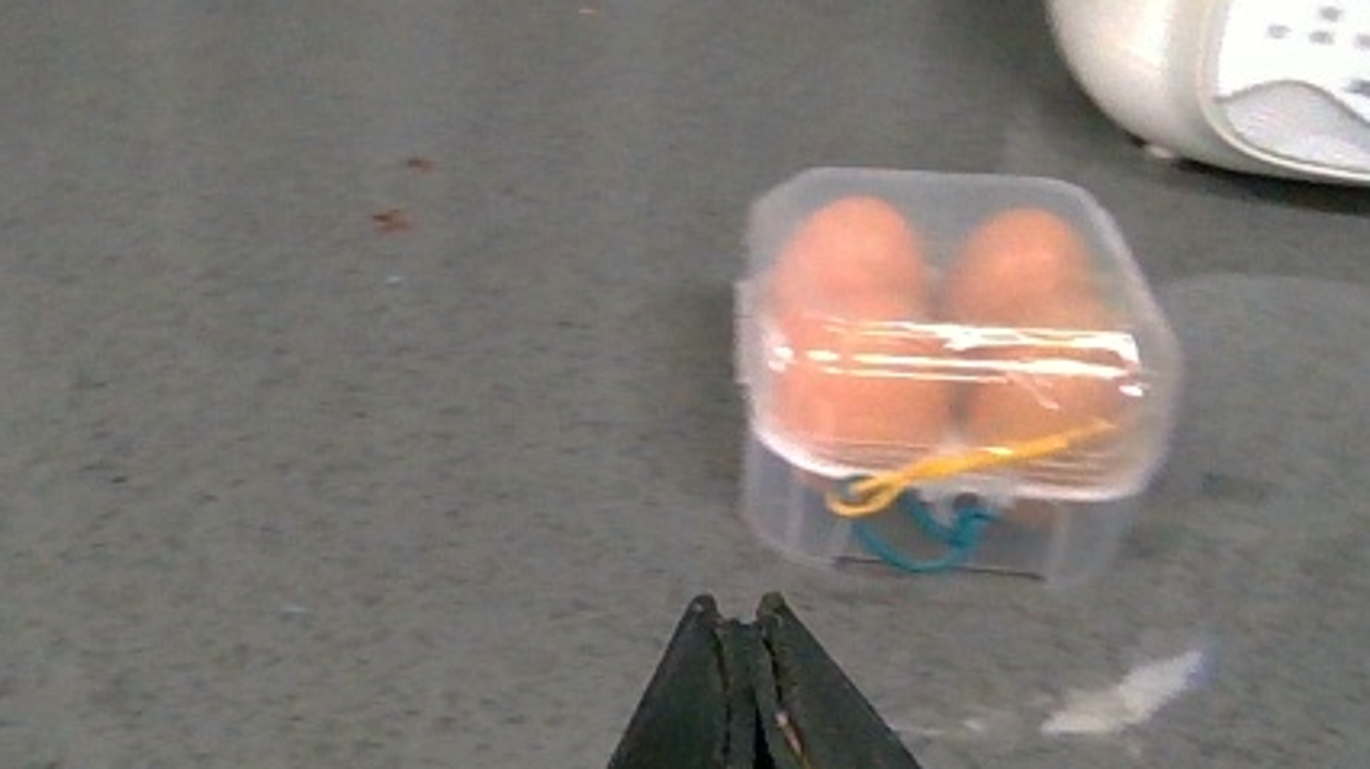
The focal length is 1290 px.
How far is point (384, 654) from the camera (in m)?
0.29
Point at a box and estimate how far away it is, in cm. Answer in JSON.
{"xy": [950, 339], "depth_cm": 29.9}
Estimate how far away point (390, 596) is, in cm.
30.2
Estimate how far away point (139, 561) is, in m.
0.31
